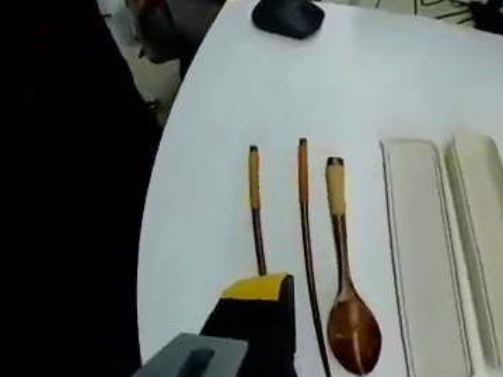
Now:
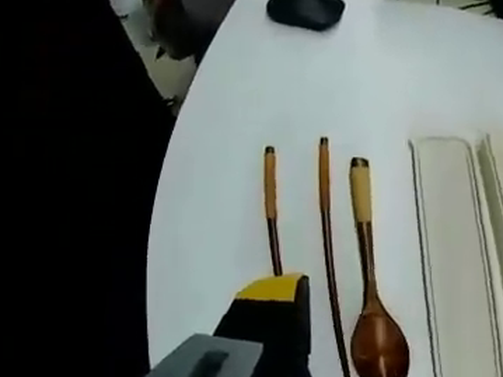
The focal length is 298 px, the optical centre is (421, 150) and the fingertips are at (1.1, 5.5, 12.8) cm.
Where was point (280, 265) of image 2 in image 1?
[263, 256]
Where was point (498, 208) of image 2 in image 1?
[462, 206]
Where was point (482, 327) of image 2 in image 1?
[449, 315]
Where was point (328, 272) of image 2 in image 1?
[306, 261]
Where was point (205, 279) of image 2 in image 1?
[192, 272]
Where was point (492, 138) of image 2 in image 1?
[458, 141]
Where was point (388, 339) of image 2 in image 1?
[362, 324]
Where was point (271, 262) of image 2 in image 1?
[255, 253]
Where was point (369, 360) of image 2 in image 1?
[344, 343]
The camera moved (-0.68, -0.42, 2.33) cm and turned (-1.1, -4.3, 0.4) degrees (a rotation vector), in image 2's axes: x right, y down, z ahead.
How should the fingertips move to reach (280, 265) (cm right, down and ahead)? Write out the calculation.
In image 1: (263, 256)
Lens distortion: noticeable, but triangulation still works here
Without the rotation = (263, 256) rotated by (1.1, 4.3, -0.4) degrees = (292, 247)
Parallax in y = 247 − 265 = -18 px
Pixels from centre = 247 − 150 = 97 px
Depth = (focal length × move down − pixels from centre × move ahead) ÷ parallax = (298 × (-0.42) − 97 × 2.33) ÷ (-18) = (-125.16 − 226.01) ÷ (-18) = -351.17 ÷ (-18) = 19.5 cm
Right of the camera ≈ -10.7 cm
Down from the camera ≈ 8.8 cm
From the fingertips = (right, down, depth) − fingertips = (-10.7, 8.8, 19.5) − (1.1, 5.5, 12.8) = (-11.8, 3.3, 6.7) cm
Is that point where the fingertips would close? no
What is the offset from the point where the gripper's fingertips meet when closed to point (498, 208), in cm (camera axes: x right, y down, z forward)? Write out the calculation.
In image 1: (462, 206)
Lens distortion: too large to triangulate
Depth by eye ≈ 24.7 cm
Right of the camera ≈ 6.6 cm
Down from the camera ≈ 5.0 cm
From the fingertips = (right, down, depth) − fingertips = (6.6, 5.0, 24.7) − (1.1, 5.5, 12.8) = (5.5, -0.5, 11.9) cm
Is that point where the fingertips would close? no
